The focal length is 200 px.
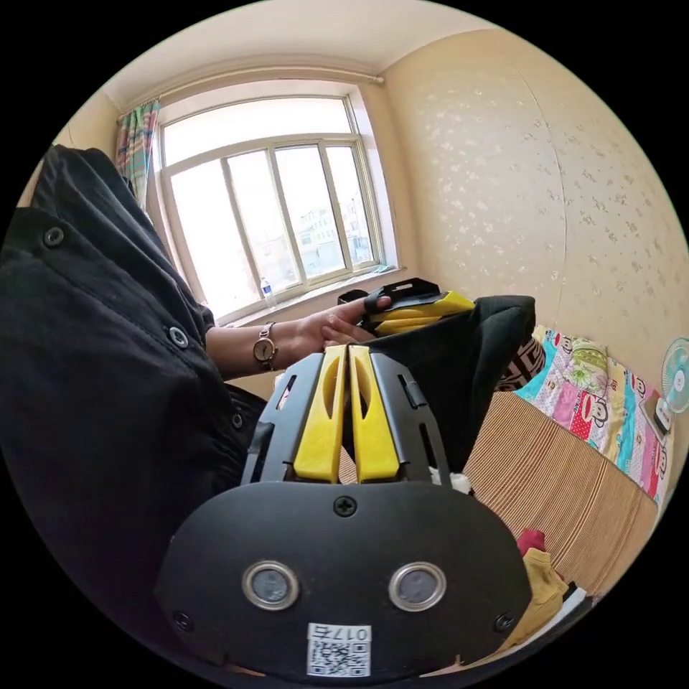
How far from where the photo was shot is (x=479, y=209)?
3.512 ft

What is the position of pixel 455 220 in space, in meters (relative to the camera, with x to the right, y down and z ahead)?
(0.943, -1.069, 1.301)

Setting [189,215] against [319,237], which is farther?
[319,237]

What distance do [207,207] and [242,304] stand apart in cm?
85.4

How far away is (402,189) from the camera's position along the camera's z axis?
1484mm

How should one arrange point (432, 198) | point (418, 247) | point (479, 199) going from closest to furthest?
point (479, 199), point (432, 198), point (418, 247)

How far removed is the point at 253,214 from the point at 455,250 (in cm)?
170.2

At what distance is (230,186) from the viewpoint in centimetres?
107.9

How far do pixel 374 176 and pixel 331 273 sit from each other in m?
1.07

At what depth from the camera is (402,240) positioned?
5.579 ft

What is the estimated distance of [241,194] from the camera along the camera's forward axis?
1158 mm

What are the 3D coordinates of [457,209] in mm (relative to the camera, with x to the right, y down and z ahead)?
(943, -1137, 1233)

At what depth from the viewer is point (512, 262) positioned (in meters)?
1.04

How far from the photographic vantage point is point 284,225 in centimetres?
140.2

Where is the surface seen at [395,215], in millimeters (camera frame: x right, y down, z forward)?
(499, -1243, 1579)

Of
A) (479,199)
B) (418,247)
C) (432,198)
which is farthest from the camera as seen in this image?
(418,247)

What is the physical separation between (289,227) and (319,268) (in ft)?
1.46

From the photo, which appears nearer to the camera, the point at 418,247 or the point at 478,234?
the point at 478,234

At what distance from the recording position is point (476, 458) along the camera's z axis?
1.779ft

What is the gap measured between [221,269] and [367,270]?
1.30 m

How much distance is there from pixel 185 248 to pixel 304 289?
3.408 ft

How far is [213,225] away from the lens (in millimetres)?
1159
